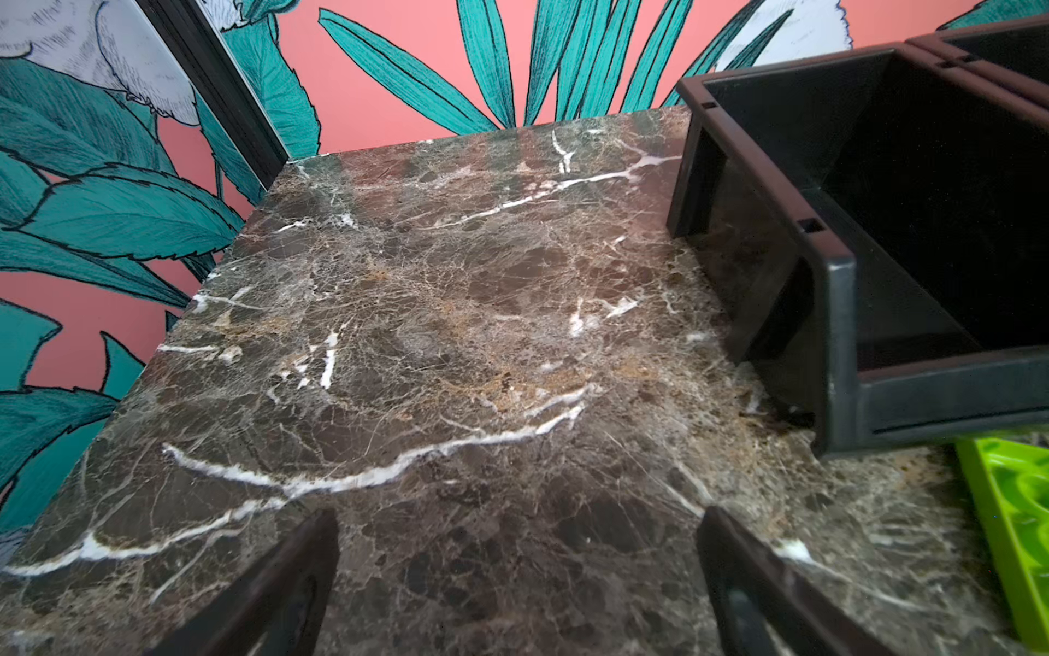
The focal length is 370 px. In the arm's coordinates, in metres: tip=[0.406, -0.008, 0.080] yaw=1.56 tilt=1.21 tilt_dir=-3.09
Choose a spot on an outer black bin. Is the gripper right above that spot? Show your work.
Outer black bin: at (861, 203)
Where the gripper would land: (535, 578)
Gap right in the image: about 0.207 m
Gap up in the image: about 0.169 m
Image right, in the arm's axes = (cos(yaw), sin(yaw)) = (cos(1.56), sin(1.56)) = (0.011, 1.000)
Image up, in the arm's axes = (-sin(yaw), cos(yaw)) = (-1.000, 0.011)
Move = gap right * image right + gap up * image up = 0.207 * (0.011, 1.000) + 0.169 * (-1.000, 0.011) = (-0.167, 0.209) m
New position = tip + move = (0.406, -0.008) + (-0.167, 0.209) = (0.239, 0.201) m
Length of the move = sqrt((-0.167)^2 + 0.209^2) = 0.268 m
Lined up (within 0.02 m)? 0.268 >= 0.02, so no
